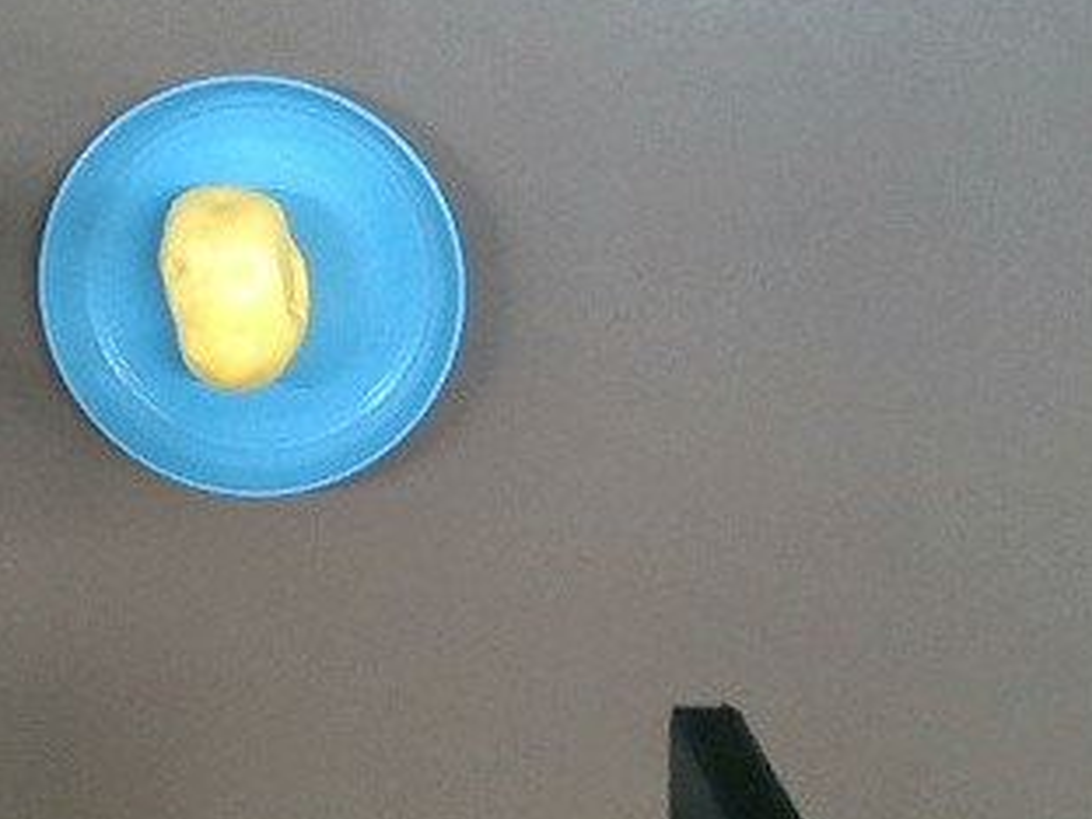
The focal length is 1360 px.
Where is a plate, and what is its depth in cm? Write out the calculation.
Pixel: (372, 225)
Edge pixels: (40, 285), (463, 285)
Size in pixels = 463 - 40 = 423 px
True size ~ 19.9 cm
Depth = focal length * true size / size in pixels = 1360 * 19.9 / 423 = 64.0 cm
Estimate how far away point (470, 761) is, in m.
0.678
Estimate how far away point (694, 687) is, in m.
0.664
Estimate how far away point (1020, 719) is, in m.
0.654
